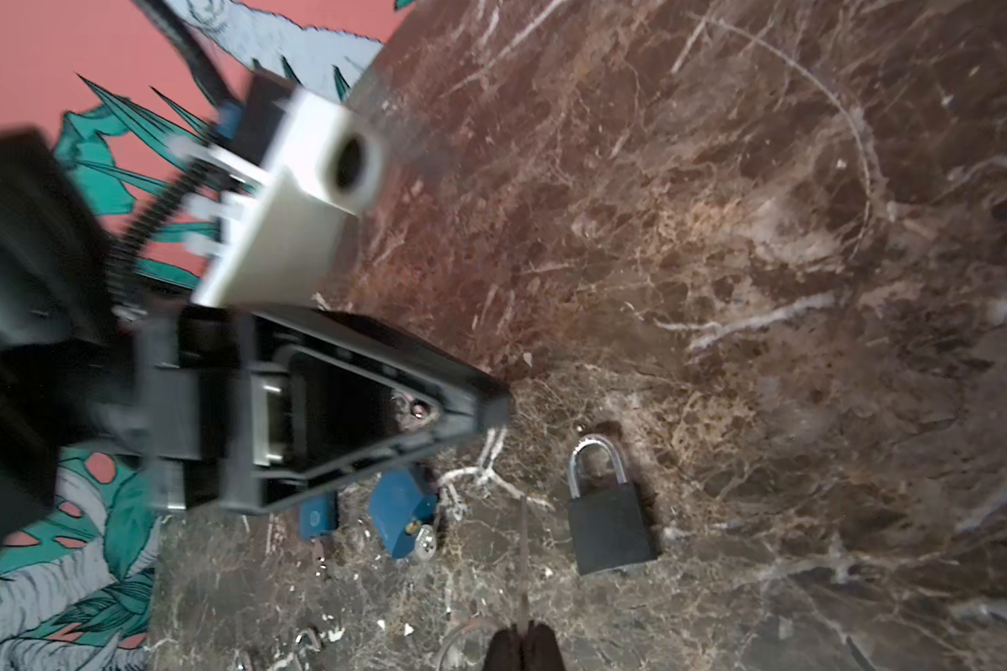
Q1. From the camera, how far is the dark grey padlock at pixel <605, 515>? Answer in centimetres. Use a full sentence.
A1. The depth of the dark grey padlock at pixel <605, 515> is 17.7 centimetres.

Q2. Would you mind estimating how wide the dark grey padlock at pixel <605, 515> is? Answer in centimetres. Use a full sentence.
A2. Width-wise, the dark grey padlock at pixel <605, 515> comes in at 2.9 centimetres.

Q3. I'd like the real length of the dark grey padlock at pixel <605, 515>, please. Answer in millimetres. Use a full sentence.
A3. The span of the dark grey padlock at pixel <605, 515> along its longest direction is 51 millimetres.

